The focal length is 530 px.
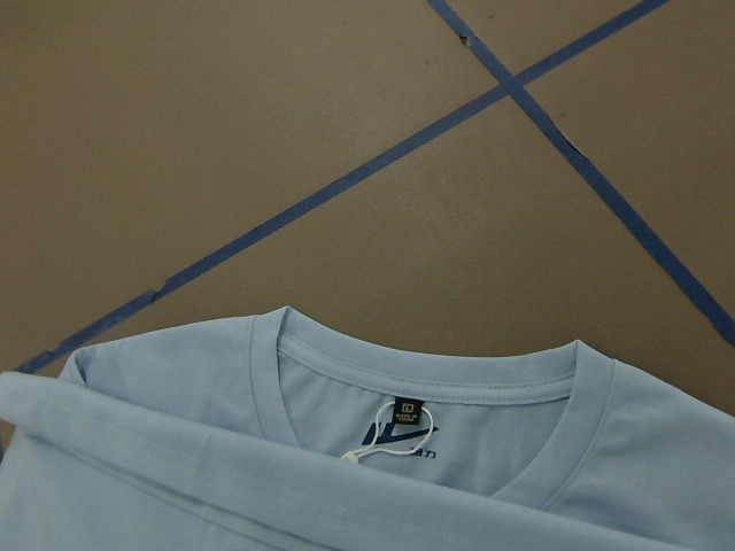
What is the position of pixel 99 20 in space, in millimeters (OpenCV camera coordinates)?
(-235, -221, 461)

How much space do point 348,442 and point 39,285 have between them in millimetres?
244

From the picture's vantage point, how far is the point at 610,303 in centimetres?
27.9

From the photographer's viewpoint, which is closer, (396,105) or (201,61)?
(396,105)

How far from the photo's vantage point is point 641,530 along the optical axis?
23.9 cm

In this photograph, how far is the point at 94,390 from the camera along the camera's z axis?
0.324 metres

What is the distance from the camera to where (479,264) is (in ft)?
0.991

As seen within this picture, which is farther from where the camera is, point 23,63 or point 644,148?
point 23,63

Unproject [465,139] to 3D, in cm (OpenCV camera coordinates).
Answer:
(6.1, -8.5, 33.5)

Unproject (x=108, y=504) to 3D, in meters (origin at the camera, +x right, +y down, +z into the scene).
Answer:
(-0.145, 0.128, 0.294)

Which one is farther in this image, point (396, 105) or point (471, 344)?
point (396, 105)

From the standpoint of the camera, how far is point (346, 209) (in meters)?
0.334

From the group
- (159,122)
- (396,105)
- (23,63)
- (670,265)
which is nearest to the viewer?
(670,265)

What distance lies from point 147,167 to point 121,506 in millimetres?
226

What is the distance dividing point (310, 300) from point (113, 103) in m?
0.244

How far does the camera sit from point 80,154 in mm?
402

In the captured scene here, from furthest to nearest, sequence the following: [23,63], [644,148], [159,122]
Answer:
[23,63]
[159,122]
[644,148]

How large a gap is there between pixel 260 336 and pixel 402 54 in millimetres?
219

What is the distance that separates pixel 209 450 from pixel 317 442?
6.2 centimetres

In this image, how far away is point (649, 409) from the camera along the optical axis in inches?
9.96

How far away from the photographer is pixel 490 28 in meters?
0.365

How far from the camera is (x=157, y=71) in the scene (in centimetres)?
41.9

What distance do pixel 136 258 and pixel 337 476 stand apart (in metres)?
0.198
